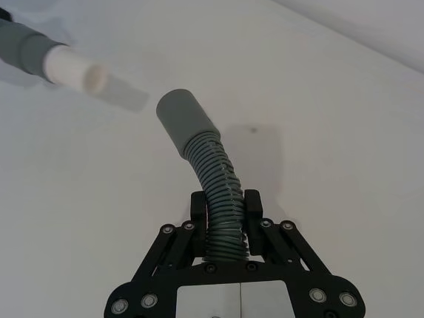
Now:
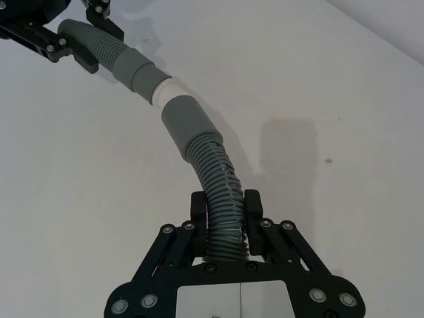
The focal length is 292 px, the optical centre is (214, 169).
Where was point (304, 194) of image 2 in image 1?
[236, 170]
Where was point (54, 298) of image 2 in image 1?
out of view
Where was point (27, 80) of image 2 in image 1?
out of view
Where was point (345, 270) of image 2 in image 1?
hidden
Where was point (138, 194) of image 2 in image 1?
[54, 199]
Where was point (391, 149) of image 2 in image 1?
[317, 111]
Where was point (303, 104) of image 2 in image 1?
[225, 79]
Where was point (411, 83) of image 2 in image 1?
[328, 46]
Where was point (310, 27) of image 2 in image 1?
[224, 5]
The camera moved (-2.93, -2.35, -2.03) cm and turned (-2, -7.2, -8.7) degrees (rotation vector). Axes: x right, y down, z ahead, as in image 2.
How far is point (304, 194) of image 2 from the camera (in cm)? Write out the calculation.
Same point in image 1: (236, 170)
Lens distortion: small
Without the rotation = (236, 170) rotated by (2, 7.2, 8.7) degrees = (274, 166)
Shift in x = 274 - 304 = -30 px
Pixels from centre = 274 - 214 = 60 px
Depth = (focal length × move right - pixels from centre × move ahead) / shift = (292 × (-2.93) - 60 × (-2.03)) / (-30) = (-855.56 - (-121.8)) / (-30) = -733.76 / (-30) = 24.5 cm
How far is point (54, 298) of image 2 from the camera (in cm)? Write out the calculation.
Same point in image 1: out of view, so can't triangulate
Depth by eye ≈ 23.2 cm
